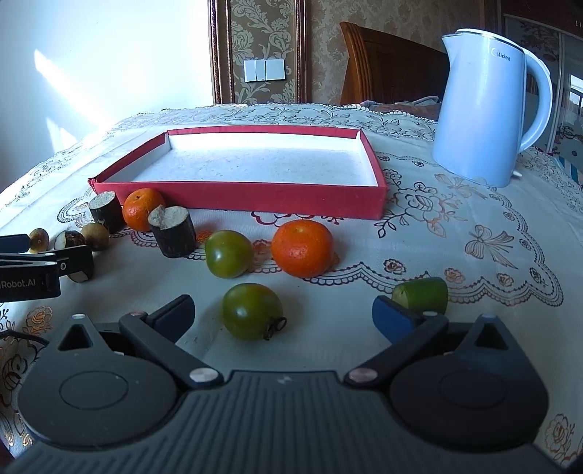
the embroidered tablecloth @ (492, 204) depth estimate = 26.5 centimetres
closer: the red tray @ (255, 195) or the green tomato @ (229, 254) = the green tomato
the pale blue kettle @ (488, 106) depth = 26.8 centimetres
